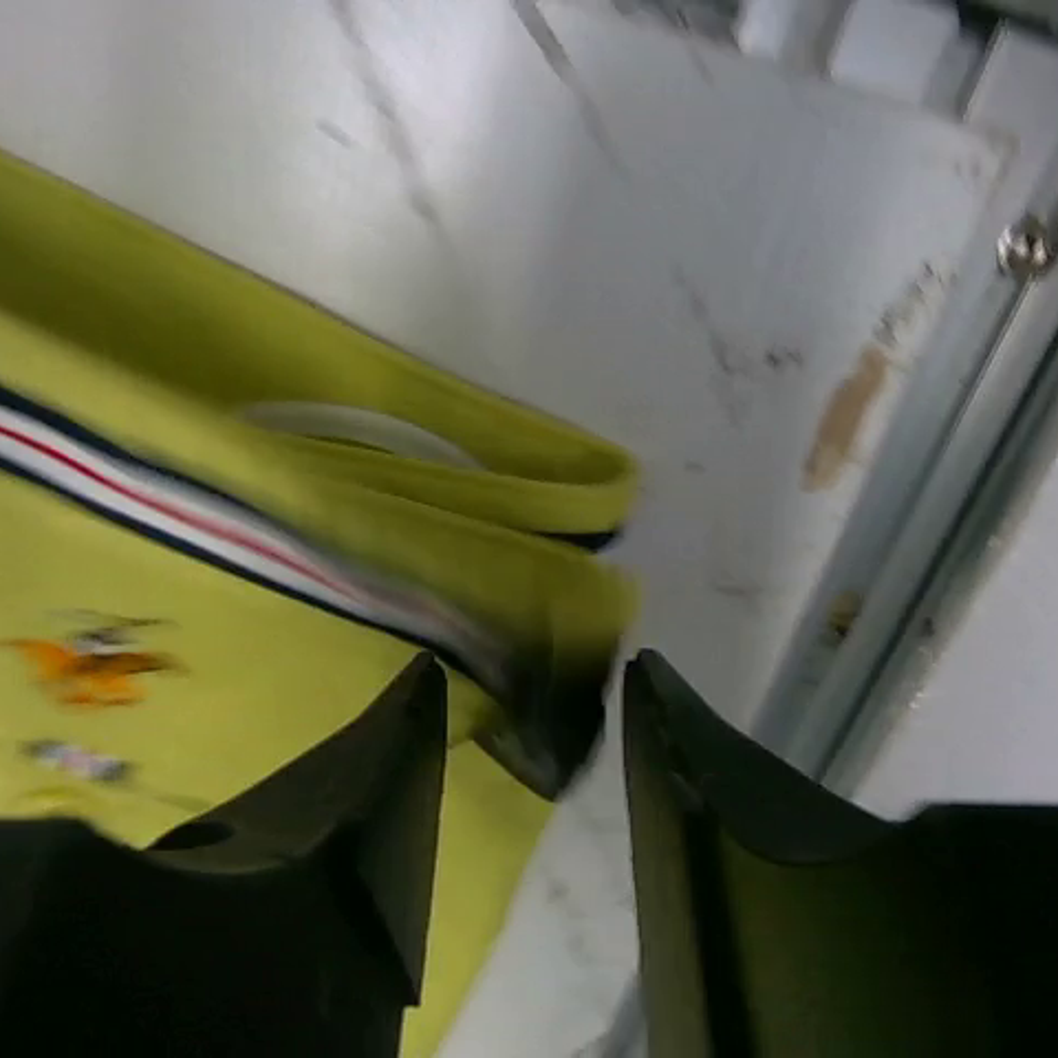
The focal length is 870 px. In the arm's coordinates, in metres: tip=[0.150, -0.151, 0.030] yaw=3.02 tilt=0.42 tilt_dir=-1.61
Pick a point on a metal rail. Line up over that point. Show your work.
Metal rail: at (1023, 344)
Spot straight below the gripper: (530, 615)
Offset right in the image: about 0.106 m
Offset up in the image: about 0.042 m
Image right, in the arm's axes = (cos(yaw), sin(yaw)) = (cos(3.02), sin(3.02)) = (-0.993, 0.121)
Image up, in the arm's axes = (-sin(yaw), cos(yaw)) = (-0.121, -0.993)
Move = offset right * image right + offset up * image up = 0.106 * (-0.993, 0.121) + 0.042 * (-0.121, -0.993) = (-0.110, -0.029) m
New position = tip + move = (0.150, -0.151) + (-0.110, -0.029) = (0.040, -0.180) m
Distance to move = sqrt((-0.110)^2 + (-0.029)^2) = 0.114 m
Lined up before the move (within 0.02 m)? 0.114 >= 0.02, so no
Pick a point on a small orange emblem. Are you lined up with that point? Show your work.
Small orange emblem: at (89, 657)
Spot straight below the gripper: (530, 615)
Offset right in the image: about -0.090 m
Offset up in the image: about -0.012 m
Image right, in the arm's axes = (cos(yaw), sin(yaw)) = (cos(3.02), sin(3.02)) = (-0.993, 0.121)
Image up, in the arm's axes = (-sin(yaw), cos(yaw)) = (-0.121, -0.993)
Move = offset right * image right + offset up * image up = -0.090 * (-0.993, 0.121) + (-0.012) * (-0.121, -0.993) = (0.091, 0.001) m
New position = tip + move = (0.150, -0.151) + (0.091, 0.001) = (0.241, -0.150) m
Distance to move = sqrt(0.091^2 + 0.001^2) = 0.091 m
Lined up (within 0.02 m)? 0.091 >= 0.02, so no
